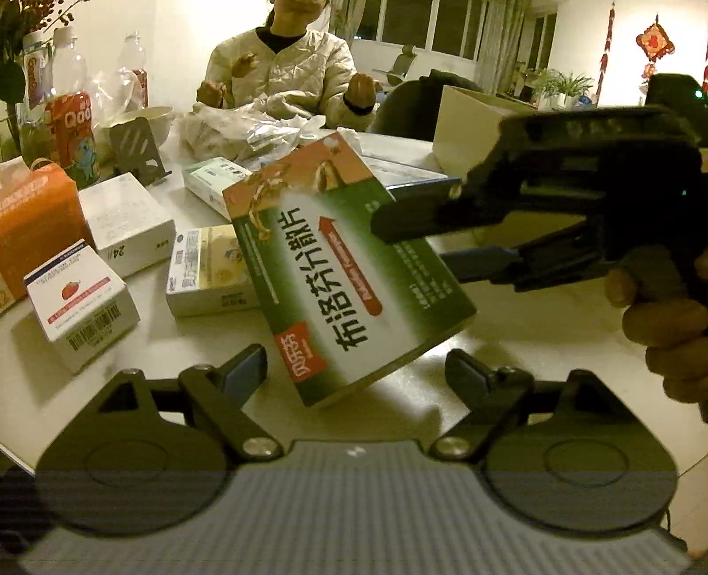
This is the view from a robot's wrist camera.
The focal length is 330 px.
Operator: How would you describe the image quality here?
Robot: Dim, yellowish and slightly grainy.
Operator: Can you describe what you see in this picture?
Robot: A black gripper holds a green and orange box with Chinese writing above a table with several other small boxes, while a person in a light quilted jacket sits on the far side.
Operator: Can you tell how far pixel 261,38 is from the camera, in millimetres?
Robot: 672
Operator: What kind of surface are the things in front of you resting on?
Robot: They are on a white, slightly shiny tabletop indoors.
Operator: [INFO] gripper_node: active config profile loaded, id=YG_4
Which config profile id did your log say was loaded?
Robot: The loaded config profile id was YG_4.
